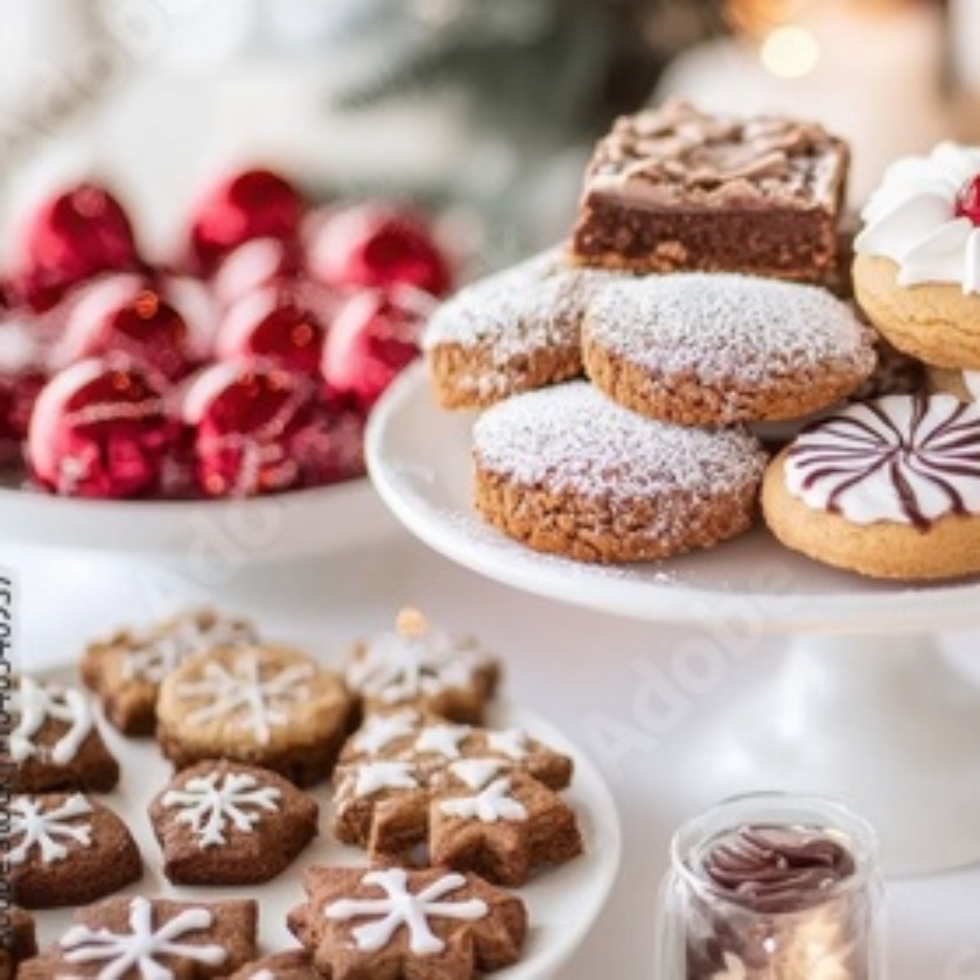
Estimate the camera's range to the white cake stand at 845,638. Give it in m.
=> 0.927 metres
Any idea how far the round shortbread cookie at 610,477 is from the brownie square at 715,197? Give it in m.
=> 0.096 metres
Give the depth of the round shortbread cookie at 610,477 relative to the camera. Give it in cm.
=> 83.8 centimetres
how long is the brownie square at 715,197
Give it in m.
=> 0.063 metres
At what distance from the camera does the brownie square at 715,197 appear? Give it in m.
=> 0.902 metres
